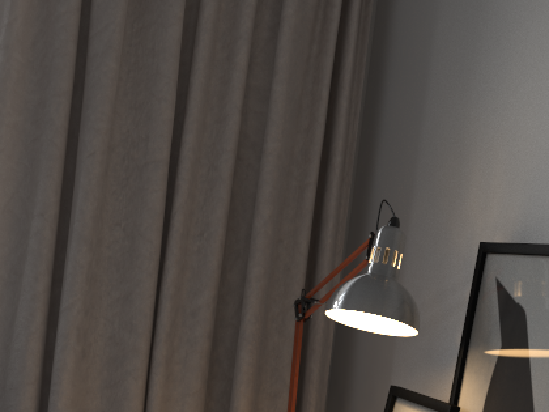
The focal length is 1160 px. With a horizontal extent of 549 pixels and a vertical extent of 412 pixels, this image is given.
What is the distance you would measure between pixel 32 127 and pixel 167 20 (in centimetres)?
37

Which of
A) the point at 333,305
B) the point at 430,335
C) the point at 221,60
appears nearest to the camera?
the point at 333,305

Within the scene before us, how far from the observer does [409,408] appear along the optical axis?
2108 mm

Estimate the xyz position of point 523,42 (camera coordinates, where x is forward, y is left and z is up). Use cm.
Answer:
(209, -44, 29)

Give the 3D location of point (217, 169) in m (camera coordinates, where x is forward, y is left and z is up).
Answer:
(2.57, 0.13, 0.08)

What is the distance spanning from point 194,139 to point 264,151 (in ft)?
0.52

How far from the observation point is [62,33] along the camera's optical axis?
2.45 metres

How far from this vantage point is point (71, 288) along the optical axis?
2415 mm

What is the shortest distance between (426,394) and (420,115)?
1.96 feet

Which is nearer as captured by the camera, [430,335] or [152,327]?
[430,335]

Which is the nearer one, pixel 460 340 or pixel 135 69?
pixel 460 340

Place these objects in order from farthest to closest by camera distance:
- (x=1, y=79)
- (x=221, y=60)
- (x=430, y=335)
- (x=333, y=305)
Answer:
1. (x=221, y=60)
2. (x=1, y=79)
3. (x=430, y=335)
4. (x=333, y=305)

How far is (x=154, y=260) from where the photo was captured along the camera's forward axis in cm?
249

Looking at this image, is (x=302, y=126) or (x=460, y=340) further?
(x=302, y=126)

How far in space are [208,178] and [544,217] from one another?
0.88m

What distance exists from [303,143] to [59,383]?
769 mm

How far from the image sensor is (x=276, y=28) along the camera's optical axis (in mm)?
2661

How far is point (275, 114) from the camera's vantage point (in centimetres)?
256

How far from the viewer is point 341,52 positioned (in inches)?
105

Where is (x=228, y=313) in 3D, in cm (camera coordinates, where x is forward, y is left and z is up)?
(262, 11, -24)

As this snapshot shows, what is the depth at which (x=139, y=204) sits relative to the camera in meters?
2.50

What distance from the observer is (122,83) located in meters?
2.53

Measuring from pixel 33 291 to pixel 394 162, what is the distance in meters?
0.83
